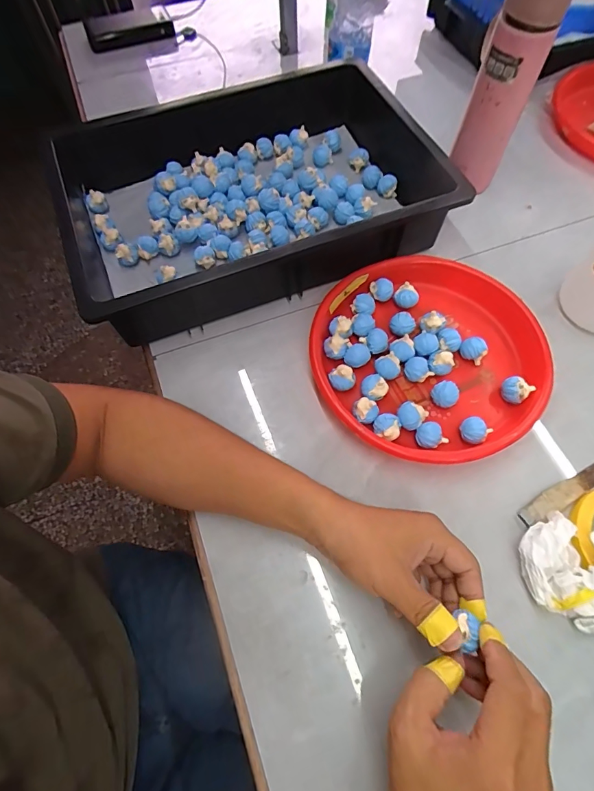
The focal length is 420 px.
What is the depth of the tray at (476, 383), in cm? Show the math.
Edge pixels: (309, 359), (552, 359)
True size: about 27.2 cm
Size in the image = 552 - 309 = 243 px
Depth = focal length * true size / size in the image = 420 * 27.2 / 243 = 47.0 cm
